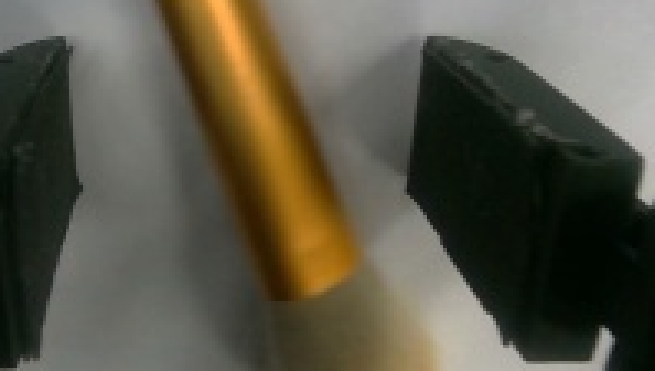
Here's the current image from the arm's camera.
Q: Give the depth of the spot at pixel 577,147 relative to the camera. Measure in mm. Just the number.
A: 71
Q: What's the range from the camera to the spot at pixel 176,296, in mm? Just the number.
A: 108
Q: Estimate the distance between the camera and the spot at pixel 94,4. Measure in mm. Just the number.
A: 89
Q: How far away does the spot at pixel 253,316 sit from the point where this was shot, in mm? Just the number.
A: 113
